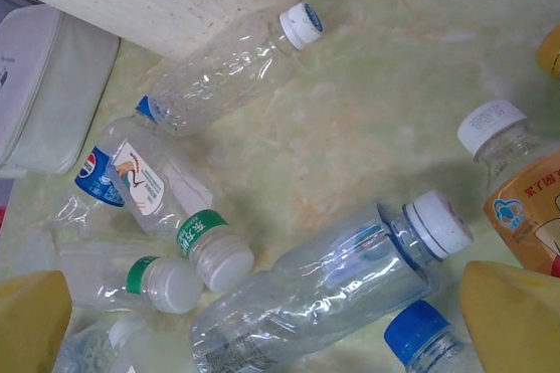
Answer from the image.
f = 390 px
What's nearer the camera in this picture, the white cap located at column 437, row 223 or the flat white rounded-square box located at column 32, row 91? white cap
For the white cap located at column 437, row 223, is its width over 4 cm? No
